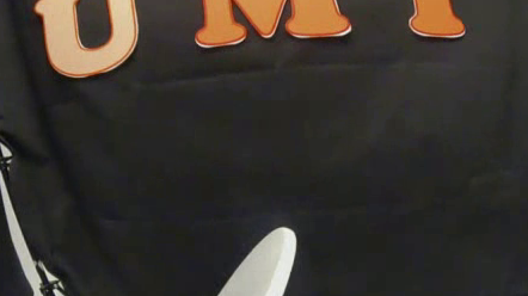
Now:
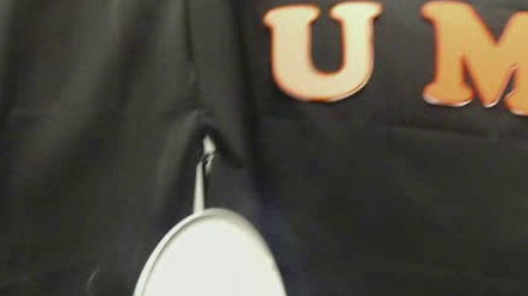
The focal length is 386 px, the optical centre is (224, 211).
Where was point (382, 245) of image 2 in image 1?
[194, 208]
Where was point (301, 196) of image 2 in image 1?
[101, 177]
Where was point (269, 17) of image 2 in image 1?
[38, 5]
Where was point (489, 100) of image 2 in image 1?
[265, 32]
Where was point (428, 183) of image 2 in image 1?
[219, 133]
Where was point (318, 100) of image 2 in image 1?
[93, 75]
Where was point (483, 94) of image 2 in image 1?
[258, 28]
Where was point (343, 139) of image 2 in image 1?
[126, 107]
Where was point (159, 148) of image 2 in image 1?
out of view
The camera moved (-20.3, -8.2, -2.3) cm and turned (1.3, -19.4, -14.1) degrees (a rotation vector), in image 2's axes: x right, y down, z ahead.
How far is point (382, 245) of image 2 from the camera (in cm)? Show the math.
Match in image 1: (194, 208)
Lens distortion: too large to triangulate
Estimated depth ≈ 115.4 cm
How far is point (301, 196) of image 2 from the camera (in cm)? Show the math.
Match in image 1: (101, 177)
Lens distortion: too large to triangulate
Estimated depth ≈ 130.0 cm
